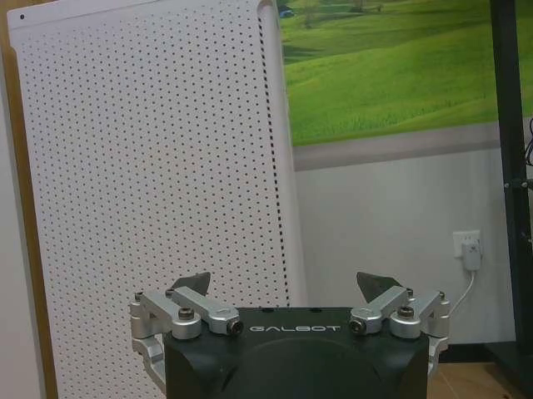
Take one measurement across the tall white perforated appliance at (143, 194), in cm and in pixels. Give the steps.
Actual span ≈ 54.5 cm
Edges: (36, 207), (292, 178)
Apparent span = √((292 − 36)² + (207 − 178)²) = 258 px
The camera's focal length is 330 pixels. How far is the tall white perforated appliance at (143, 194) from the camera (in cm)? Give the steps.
Distance = focal length × actual span / apparent span = 330 × 54.5 / 258 = 69.7 cm
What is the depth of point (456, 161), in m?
1.05
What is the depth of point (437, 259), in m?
1.08
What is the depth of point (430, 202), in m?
1.07
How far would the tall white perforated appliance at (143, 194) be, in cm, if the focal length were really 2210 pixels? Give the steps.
Distance = focal length × actual span / apparent span = 2210 × 54.5 / 258 = 466.8 cm
